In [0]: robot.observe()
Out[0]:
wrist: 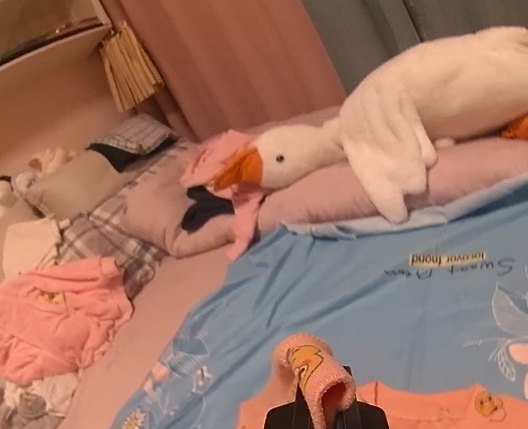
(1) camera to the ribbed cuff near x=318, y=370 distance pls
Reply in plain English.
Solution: 99 mm from the camera.
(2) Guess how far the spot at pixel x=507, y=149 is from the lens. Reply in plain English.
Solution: Roughly 455 mm from the viewpoint.
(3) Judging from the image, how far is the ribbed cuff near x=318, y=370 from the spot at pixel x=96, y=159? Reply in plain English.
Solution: It's about 1477 mm.
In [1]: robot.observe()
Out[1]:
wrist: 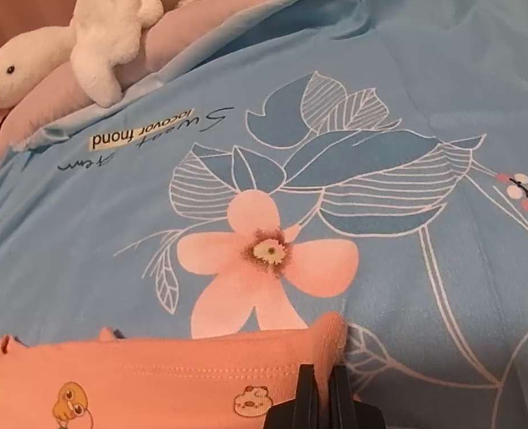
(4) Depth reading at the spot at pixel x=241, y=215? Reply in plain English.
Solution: 179 mm, roughly.
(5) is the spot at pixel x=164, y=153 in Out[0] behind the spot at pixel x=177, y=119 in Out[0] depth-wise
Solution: No
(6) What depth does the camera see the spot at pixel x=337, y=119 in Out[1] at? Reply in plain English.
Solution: Around 212 mm.
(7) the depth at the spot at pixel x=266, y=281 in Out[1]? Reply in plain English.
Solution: I'd estimate 144 mm.
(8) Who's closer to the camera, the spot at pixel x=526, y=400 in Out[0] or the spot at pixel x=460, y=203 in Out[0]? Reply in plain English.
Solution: That's the spot at pixel x=526, y=400 in Out[0].
